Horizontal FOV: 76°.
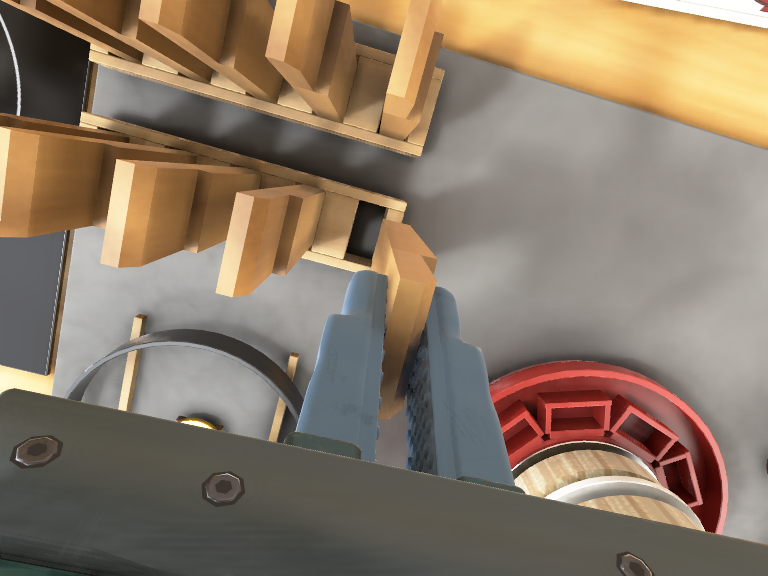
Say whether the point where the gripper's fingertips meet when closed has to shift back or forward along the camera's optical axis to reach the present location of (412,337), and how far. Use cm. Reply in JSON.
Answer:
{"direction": "back", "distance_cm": 3.2}

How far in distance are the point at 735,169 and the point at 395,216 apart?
0.779 ft

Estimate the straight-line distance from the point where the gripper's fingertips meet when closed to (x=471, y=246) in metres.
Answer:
0.202

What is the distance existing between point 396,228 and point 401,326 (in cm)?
12.9

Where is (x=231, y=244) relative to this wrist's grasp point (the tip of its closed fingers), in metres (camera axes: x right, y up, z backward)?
(-0.057, 0.021, -0.016)

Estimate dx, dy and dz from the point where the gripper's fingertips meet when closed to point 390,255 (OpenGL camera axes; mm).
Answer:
(-2, 16, -8)

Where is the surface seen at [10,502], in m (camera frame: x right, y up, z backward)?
(-0.037, -0.021, -0.049)

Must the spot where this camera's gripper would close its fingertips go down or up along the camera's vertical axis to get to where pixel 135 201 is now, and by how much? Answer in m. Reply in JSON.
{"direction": "up", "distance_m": 0.035}

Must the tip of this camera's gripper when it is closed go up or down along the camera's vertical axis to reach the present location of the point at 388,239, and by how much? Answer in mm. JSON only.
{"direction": "up", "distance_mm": 24}

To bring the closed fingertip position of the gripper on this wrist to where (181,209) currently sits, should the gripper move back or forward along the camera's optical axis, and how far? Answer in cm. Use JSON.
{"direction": "forward", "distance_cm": 5.1}

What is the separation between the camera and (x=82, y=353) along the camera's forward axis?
1.159 ft

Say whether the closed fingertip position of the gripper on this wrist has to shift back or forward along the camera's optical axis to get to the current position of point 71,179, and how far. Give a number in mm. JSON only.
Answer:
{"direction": "forward", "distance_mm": 39}

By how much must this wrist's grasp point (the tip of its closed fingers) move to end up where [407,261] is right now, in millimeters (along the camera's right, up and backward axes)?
(3, 13, 9)

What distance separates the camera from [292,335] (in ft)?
1.162

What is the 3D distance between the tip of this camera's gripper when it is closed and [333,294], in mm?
200

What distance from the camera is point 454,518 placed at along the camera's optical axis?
60mm

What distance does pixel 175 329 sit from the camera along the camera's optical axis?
342mm

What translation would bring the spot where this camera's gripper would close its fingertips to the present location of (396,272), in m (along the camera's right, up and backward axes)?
(-0.001, 0.010, 0.025)

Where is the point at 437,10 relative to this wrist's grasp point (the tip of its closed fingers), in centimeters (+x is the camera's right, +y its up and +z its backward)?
(1.3, 9.6, -0.7)
